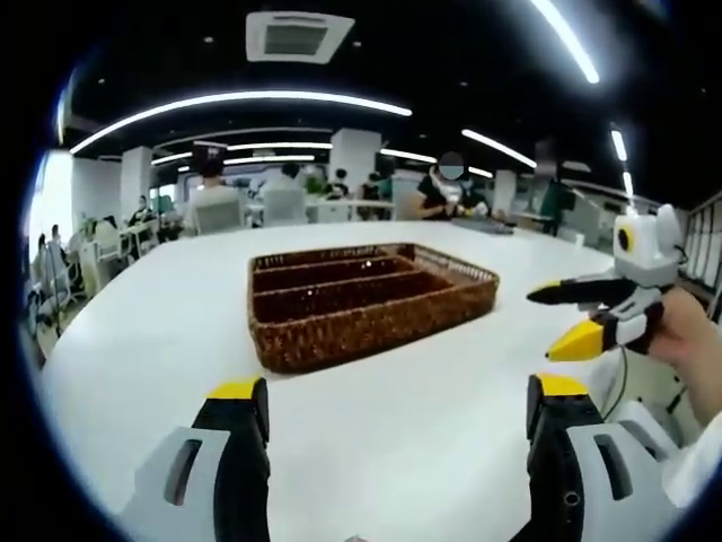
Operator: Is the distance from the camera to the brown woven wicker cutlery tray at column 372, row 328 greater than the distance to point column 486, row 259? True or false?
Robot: False.
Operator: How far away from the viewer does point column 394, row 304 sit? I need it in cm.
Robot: 24.1 cm.
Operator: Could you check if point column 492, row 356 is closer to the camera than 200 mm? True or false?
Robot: False.
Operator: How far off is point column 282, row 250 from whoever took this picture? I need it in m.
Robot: 0.606 m.
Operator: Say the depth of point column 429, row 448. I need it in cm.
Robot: 13.6 cm.
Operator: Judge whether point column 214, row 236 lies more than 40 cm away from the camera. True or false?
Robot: True.
